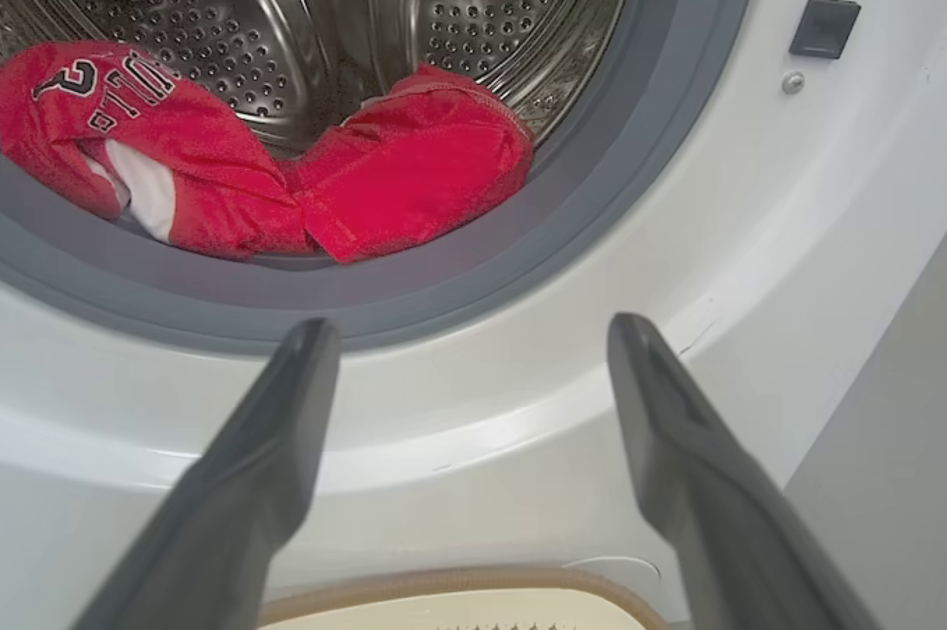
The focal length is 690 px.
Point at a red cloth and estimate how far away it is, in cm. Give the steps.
Position in the image: (423, 160)
Endpoints: (0, 138), (524, 176)
Span in pixels = sqrt((524 - 0)^2 + (176 - 138)^2) = 525 px
Actual span: about 22.1 cm
Depth = focal length * actual span / span in pixels = 690 * 22.1 / 525 = 29.0 cm
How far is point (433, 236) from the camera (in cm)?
32.1
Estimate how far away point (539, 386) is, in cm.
33.7
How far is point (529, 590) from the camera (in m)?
0.399
